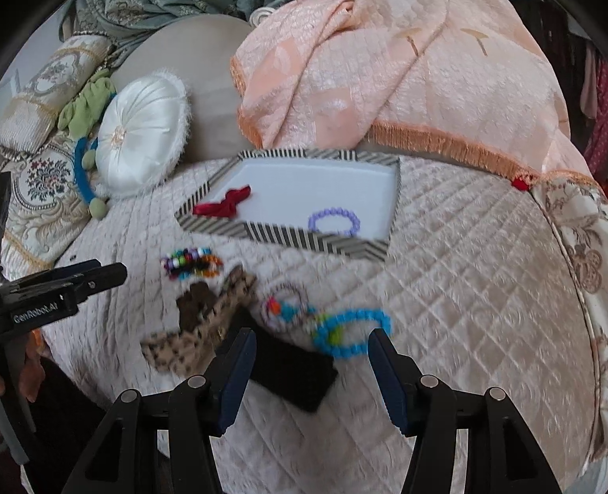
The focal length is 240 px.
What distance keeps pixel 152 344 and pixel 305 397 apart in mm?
147

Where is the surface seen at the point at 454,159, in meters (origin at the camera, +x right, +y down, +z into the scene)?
(0.328, -0.202, 0.439)

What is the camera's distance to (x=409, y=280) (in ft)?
0.833

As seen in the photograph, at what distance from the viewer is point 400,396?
0.065 m

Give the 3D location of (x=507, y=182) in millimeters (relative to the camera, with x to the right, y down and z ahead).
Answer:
(475, -169, 409)

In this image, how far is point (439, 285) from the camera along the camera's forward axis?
242 mm

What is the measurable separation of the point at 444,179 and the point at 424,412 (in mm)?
449

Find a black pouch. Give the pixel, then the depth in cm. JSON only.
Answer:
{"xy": [290, 367], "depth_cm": 17.1}

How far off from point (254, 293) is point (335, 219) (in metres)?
0.153

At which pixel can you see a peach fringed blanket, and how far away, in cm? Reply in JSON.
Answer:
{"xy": [385, 71], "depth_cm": 36.4}

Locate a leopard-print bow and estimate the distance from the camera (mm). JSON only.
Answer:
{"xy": [204, 332], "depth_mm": 211}

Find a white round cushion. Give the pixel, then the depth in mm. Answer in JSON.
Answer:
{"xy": [143, 136], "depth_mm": 478}

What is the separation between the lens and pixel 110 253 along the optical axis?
0.383m

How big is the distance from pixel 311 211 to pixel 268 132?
11.62 inches

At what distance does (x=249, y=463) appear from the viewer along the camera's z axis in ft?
0.457

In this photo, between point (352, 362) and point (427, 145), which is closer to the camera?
point (352, 362)

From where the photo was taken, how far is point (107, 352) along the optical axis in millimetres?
230

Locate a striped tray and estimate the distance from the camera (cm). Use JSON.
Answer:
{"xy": [283, 234], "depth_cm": 29.9}

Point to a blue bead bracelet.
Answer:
(352, 334)

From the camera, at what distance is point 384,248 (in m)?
0.257

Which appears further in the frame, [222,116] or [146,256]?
[222,116]

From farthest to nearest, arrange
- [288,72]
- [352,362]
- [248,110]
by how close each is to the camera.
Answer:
[248,110]
[288,72]
[352,362]

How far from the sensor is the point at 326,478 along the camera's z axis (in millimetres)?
126
